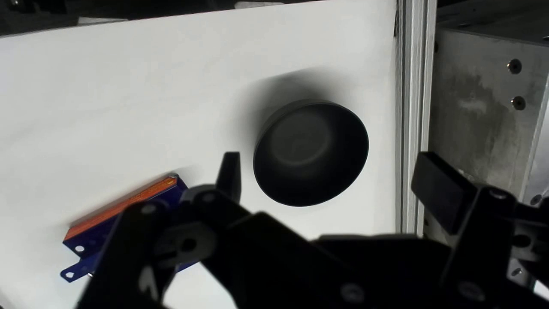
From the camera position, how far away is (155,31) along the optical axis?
0.374 m

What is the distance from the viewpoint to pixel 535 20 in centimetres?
36.9

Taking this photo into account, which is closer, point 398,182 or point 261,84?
point 261,84

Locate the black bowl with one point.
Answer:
(339, 170)

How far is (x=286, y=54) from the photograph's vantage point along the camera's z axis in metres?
0.414

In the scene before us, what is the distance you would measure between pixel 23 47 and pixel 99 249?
27.7cm

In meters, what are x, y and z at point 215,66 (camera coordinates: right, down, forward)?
(-0.077, -0.114, 0.404)

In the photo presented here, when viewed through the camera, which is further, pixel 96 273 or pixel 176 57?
pixel 176 57

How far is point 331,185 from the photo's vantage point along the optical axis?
1.551ft

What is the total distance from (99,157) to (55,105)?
3.23 inches

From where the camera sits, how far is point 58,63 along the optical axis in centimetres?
37.0

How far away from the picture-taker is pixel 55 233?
46.5 cm

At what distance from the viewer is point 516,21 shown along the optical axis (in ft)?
1.235

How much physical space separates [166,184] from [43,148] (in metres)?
0.159

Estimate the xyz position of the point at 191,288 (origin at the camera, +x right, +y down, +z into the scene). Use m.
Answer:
(-0.153, 0.241, 0.572)

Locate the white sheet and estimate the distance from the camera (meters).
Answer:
(129, 107), 0.407 meters

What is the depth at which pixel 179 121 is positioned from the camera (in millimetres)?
427

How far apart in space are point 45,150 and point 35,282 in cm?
23.5

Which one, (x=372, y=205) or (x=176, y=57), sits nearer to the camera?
(x=176, y=57)
